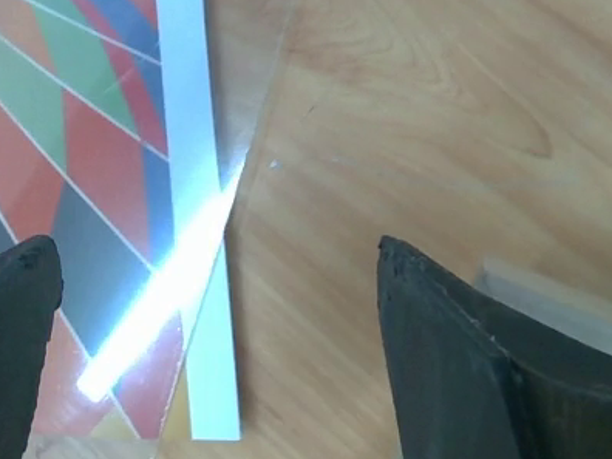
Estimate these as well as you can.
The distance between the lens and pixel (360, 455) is 211 millimeters.
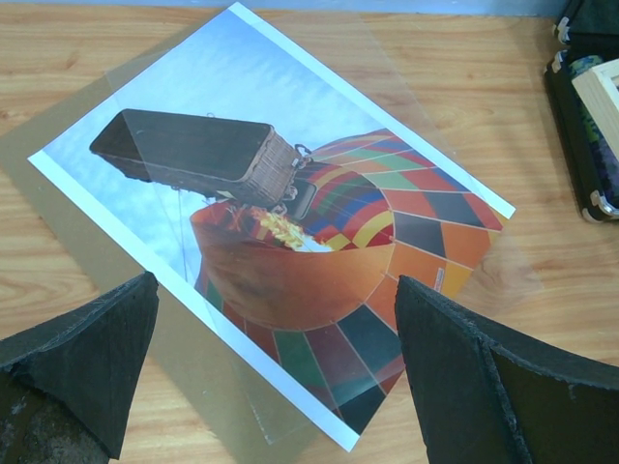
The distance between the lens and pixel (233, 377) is 348 millimeters.
